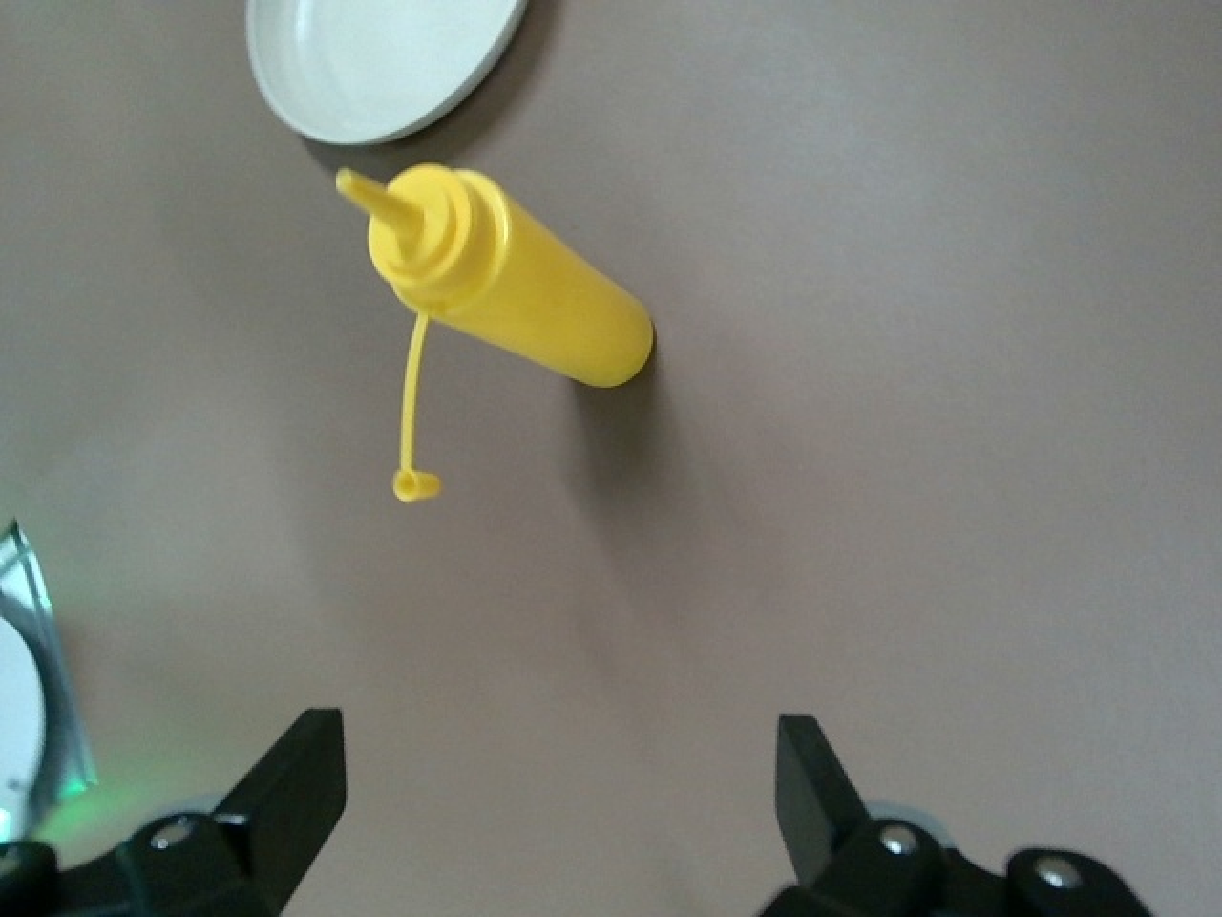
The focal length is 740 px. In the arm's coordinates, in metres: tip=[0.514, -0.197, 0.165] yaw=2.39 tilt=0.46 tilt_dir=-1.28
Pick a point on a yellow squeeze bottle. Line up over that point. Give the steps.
Yellow squeeze bottle: at (461, 253)
Going straight down, the gripper lands at: (738, 639)
Gap right in the picture ≈ -0.045 m
Gap up in the picture ≈ 0.126 m
Picture right, in the arm's axes = (cos(yaw), sin(yaw)) = (cos(2.39), sin(2.39)) = (-0.731, 0.683)
Picture up, in the arm's axes = (-sin(yaw), cos(yaw)) = (-0.683, -0.731)
Move = gap right × picture right + gap up × picture up = -0.045 × (-0.731, 0.683) + 0.126 × (-0.683, -0.731) = (-0.053, -0.123) m
New position = tip + move = (0.514, -0.197) + (-0.053, -0.123) = (0.461, -0.320) m
Length of the move = √((-0.053)² + (-0.123)²) = 0.134 m
Lined up already (within 0.02 m)? 0.134 ≥ 0.02, so no
